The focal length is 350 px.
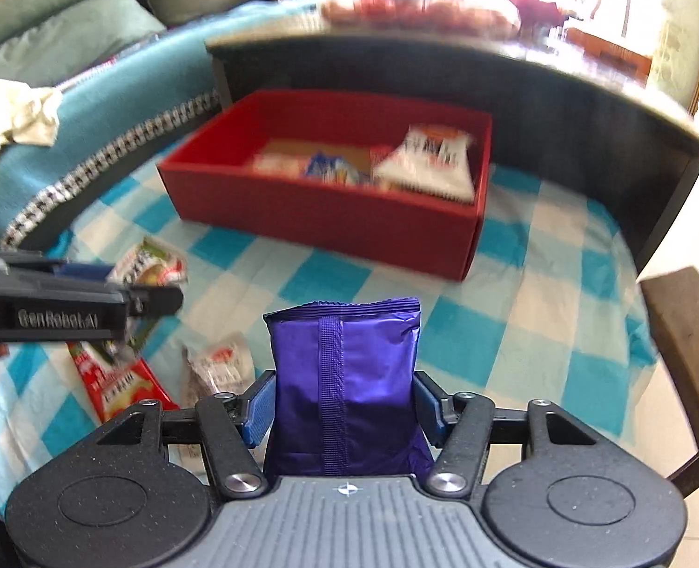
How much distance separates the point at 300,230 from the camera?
0.280 metres

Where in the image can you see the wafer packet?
(150, 265)

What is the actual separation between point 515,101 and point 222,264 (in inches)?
12.82

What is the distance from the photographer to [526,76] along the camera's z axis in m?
0.260

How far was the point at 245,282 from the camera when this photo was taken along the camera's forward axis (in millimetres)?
274

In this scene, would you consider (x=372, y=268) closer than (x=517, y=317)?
No

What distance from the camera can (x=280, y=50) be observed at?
353 mm

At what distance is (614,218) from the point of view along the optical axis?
0.317m

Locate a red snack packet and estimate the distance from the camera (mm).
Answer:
(115, 381), 209 mm

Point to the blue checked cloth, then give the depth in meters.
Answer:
[534,312], 0.235 meters

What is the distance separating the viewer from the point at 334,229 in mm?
265

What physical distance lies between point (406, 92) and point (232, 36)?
10.31 inches

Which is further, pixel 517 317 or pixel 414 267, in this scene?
pixel 414 267

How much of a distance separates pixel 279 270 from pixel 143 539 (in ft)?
0.824

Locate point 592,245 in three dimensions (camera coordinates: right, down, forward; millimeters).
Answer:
(229, -38, 268)

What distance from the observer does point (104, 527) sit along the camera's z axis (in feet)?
0.113

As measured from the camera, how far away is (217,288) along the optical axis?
272 millimetres

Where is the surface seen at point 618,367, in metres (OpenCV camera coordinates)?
(0.199, 0.059, 0.195)

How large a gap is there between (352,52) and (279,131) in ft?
0.473

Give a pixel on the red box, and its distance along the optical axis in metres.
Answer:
[320, 223], 0.265 metres

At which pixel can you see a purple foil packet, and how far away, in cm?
(346,381), 12.8 cm

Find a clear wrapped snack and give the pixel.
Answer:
[218, 366]

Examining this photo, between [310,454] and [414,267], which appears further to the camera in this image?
[414,267]
